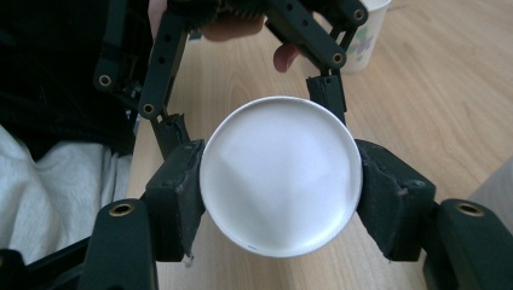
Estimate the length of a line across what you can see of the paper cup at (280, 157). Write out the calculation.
Real span: about 5.2 cm
Endpoints: (280, 97), (280, 256)
Apparent span = 256 - 97 = 159 px
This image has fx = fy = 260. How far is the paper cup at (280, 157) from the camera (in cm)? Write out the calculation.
Depth = focal length * real span / apparent span = 260 * 5.2 / 159 = 8.5 cm
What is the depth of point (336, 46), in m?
0.129
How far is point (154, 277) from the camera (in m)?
0.050
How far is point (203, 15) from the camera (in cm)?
12.3
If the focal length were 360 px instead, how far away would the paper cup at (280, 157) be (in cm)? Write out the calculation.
Depth = focal length * real span / apparent span = 360 * 5.2 / 159 = 11.8 cm
